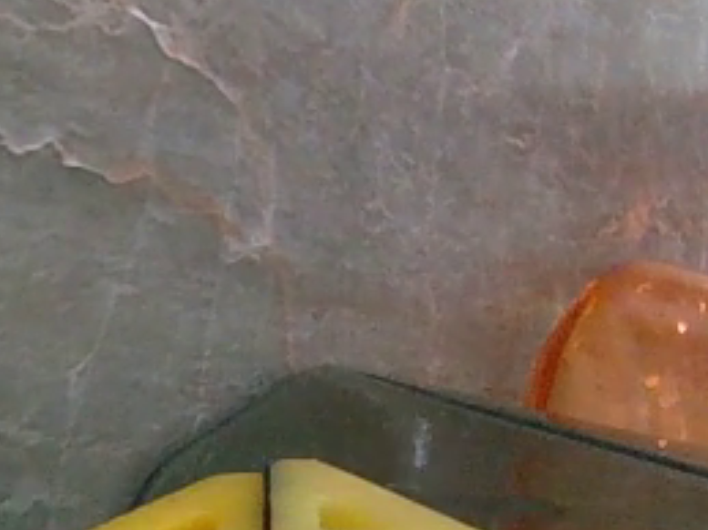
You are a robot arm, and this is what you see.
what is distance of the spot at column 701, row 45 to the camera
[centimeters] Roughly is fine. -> 34 cm
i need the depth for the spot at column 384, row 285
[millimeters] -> 186 mm
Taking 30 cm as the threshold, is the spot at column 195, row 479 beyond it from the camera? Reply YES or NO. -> NO
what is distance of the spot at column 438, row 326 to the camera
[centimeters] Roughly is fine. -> 20 cm
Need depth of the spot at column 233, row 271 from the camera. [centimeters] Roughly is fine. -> 15 cm
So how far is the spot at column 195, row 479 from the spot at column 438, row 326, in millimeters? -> 71 mm
